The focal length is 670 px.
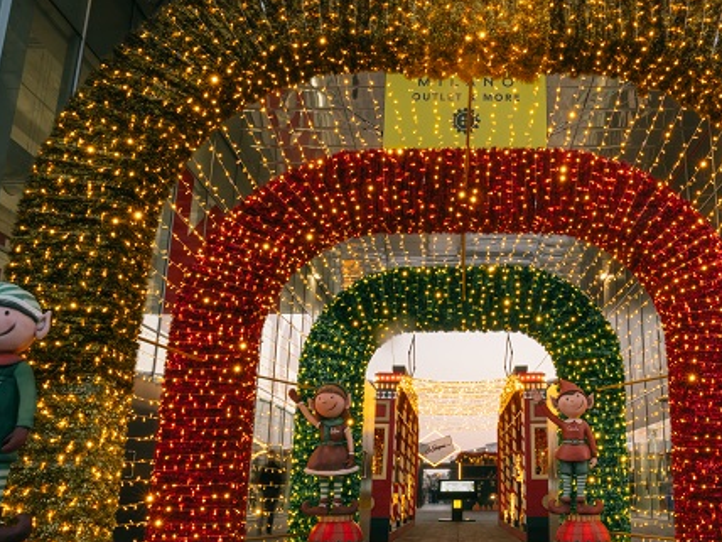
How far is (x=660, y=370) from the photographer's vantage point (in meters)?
17.0

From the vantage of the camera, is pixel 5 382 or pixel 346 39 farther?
pixel 346 39

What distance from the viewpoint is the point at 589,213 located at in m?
7.35

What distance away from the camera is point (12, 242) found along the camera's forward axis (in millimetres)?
5207

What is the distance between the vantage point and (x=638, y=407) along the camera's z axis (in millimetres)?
21322

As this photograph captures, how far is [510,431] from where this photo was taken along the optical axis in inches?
656

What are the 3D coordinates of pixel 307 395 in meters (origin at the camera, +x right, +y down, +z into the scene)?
(-0.69, 1.82, 9.78)

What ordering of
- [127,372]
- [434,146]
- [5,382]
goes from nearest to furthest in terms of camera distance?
[5,382], [127,372], [434,146]

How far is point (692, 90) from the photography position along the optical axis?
5.30 metres

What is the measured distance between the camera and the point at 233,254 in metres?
7.34

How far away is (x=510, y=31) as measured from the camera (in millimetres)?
5464

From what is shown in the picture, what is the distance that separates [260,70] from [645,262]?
4.49m

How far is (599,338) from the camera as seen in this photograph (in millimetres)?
9200

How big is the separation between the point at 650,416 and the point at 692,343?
14.8 metres

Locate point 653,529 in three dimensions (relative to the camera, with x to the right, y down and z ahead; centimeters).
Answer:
(795, 701, 1664)

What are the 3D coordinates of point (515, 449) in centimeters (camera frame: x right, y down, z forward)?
(394, 451, 1609)

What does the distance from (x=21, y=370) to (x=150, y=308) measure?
325 inches

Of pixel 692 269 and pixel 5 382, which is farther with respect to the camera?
pixel 692 269

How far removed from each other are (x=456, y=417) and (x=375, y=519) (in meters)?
17.7

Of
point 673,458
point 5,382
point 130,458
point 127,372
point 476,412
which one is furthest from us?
point 476,412

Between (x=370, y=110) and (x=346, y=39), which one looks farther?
(x=370, y=110)

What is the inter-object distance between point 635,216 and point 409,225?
270 cm

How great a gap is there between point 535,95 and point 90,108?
4.67 m
